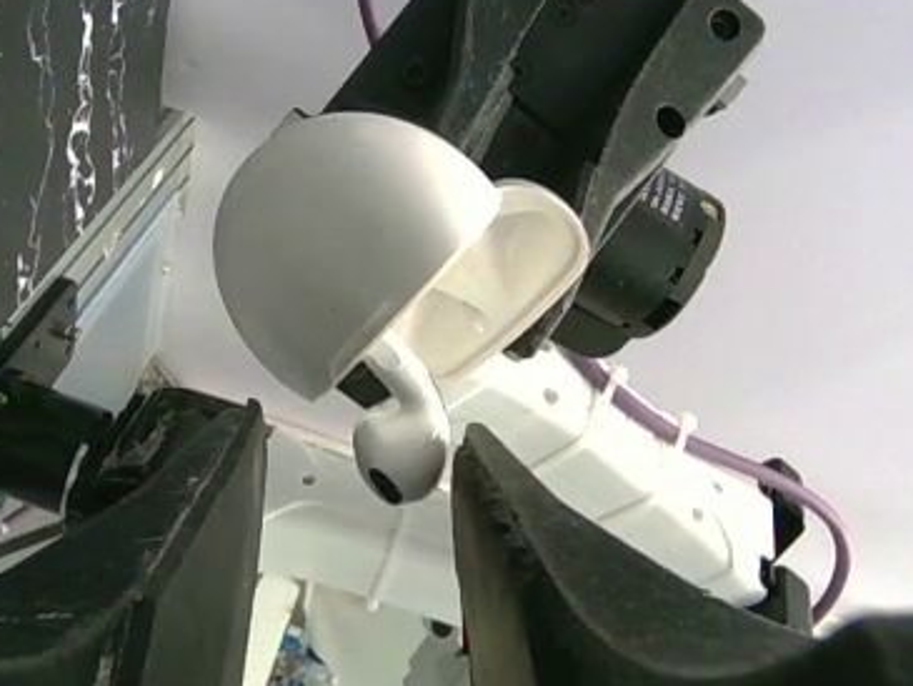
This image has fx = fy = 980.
- distance from fingertips to the white earbud seen at (x=401, y=439): 0.8 cm
